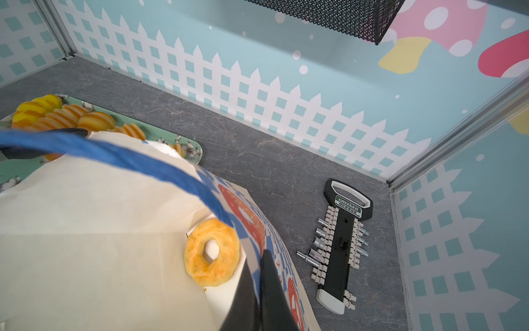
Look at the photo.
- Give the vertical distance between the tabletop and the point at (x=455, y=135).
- roughly 189 mm
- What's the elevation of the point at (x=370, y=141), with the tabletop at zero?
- roughly 80 mm
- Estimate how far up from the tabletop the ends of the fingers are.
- roughly 306 mm
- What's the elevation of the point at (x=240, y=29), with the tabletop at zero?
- roughly 226 mm
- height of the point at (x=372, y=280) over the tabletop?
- roughly 0 mm
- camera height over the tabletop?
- roughly 410 mm
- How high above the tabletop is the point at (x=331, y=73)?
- roughly 209 mm
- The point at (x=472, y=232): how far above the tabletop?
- roughly 128 mm
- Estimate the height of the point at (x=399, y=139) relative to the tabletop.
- roughly 118 mm
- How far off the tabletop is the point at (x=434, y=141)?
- roughly 148 mm
